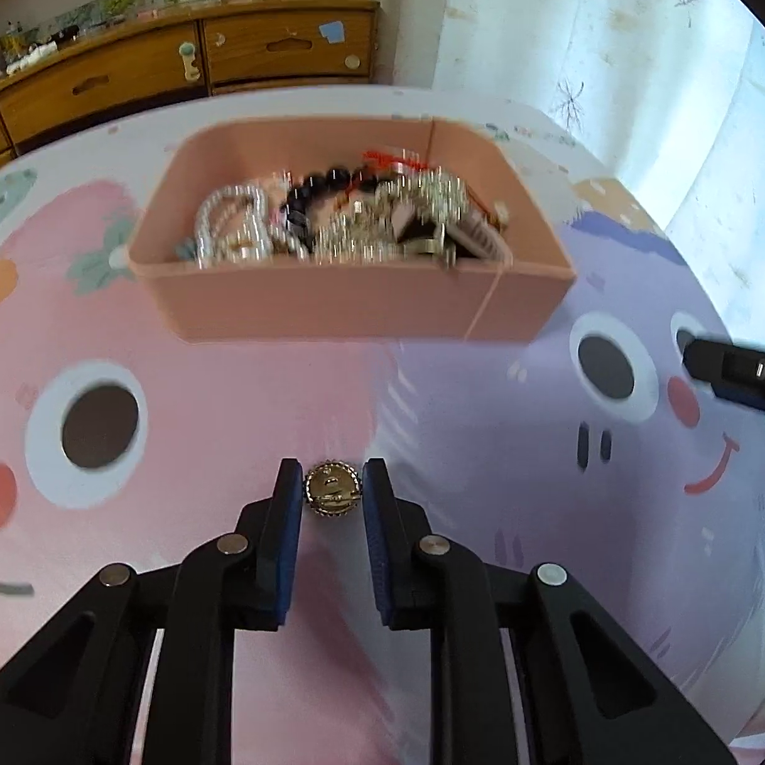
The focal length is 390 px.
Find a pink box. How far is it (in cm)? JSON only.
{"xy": [360, 313], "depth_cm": 15.0}
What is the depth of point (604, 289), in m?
0.190
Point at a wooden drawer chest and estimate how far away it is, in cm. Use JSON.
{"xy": [178, 75], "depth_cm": 56.0}
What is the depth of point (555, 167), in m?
0.263
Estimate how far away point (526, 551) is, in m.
0.123
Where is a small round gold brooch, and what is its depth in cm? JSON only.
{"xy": [331, 489], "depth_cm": 13.1}
